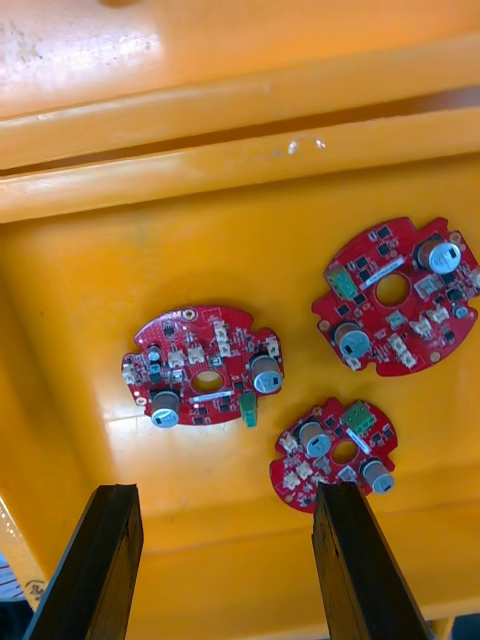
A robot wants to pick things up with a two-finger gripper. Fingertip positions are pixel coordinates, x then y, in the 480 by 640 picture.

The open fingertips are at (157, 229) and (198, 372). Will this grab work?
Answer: No

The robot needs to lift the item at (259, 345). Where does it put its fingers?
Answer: [[235, 424], [250, 292]]

